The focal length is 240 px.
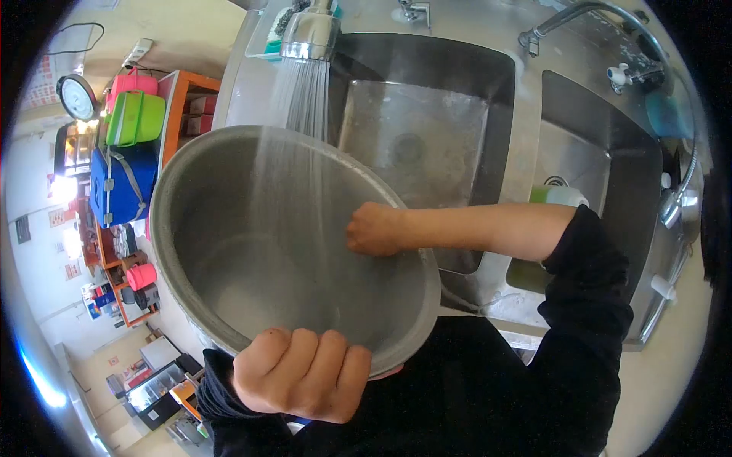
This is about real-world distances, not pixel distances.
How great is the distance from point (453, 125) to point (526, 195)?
360 millimetres

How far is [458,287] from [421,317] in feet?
0.71

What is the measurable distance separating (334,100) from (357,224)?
0.56 metres

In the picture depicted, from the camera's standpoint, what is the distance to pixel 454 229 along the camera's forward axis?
243 mm

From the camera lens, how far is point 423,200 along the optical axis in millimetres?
706

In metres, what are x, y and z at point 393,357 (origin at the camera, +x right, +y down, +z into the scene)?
(0.028, 0.113, 0.179)

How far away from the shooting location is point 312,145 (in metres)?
0.38

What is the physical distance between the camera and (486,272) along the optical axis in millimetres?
398

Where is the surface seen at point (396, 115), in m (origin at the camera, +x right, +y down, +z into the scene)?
(0.111, -0.347, 0.670)

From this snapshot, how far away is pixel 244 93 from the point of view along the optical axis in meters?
0.48

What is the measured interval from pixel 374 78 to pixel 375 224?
0.60 meters

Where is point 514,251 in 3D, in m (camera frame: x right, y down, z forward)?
(0.162, 0.026, 0.209)

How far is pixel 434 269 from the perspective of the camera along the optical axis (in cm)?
30.6

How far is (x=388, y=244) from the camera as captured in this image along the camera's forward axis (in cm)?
29.6

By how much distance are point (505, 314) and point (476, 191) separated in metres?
0.37

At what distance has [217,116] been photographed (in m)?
0.51

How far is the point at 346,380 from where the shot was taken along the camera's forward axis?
125mm

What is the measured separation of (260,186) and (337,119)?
0.46 meters
